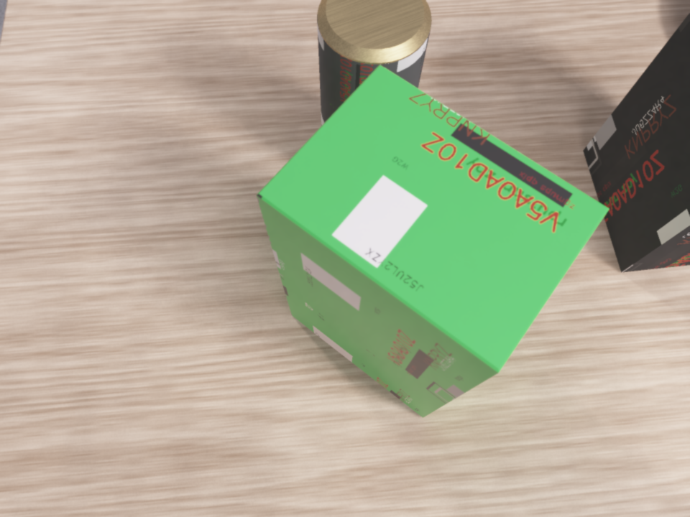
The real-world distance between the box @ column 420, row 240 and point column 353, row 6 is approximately 5in.
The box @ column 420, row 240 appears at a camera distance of 7in.
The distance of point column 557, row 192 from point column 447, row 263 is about 2in.
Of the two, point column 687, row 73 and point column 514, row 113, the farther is point column 514, row 113.
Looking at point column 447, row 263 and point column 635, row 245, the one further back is point column 635, row 245.
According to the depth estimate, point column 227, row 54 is 16in from the camera.
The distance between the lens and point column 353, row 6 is 10in.
